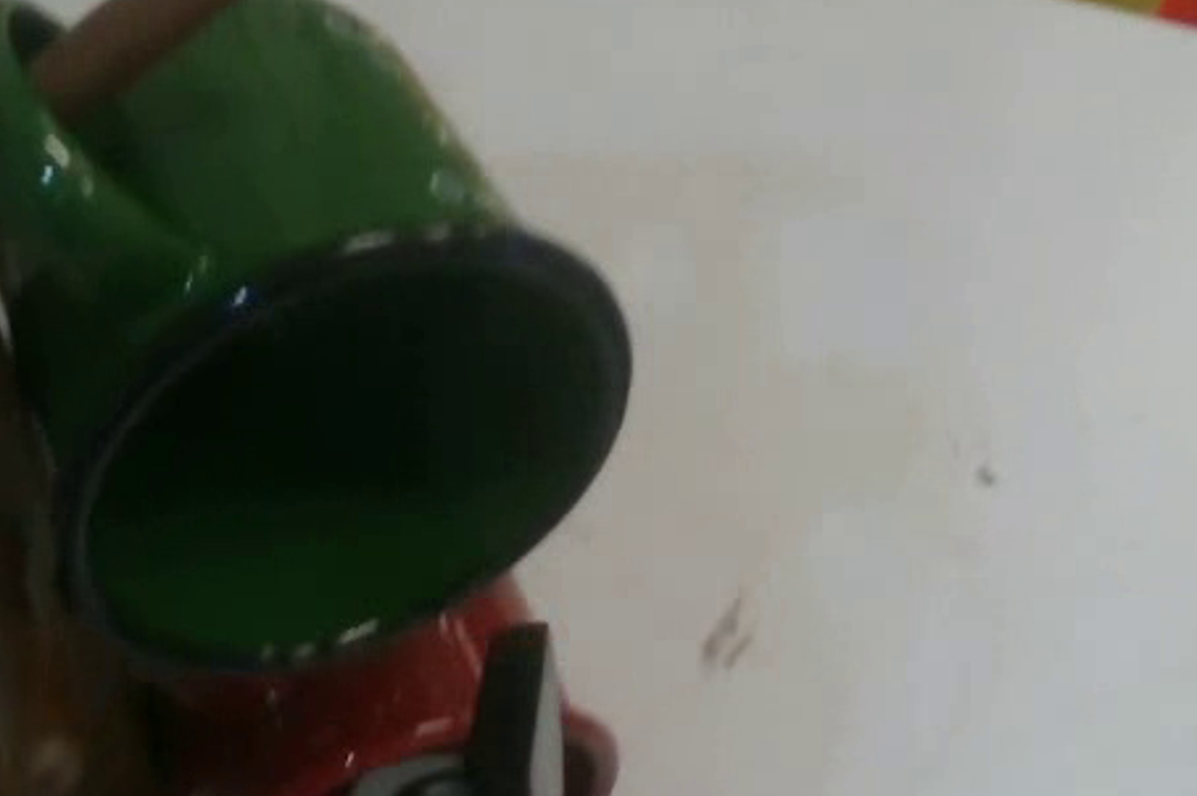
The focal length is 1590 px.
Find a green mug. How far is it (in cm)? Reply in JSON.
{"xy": [322, 388], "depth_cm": 28.8}
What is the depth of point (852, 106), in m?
0.601
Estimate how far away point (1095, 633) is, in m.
0.487
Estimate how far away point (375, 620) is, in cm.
26.6
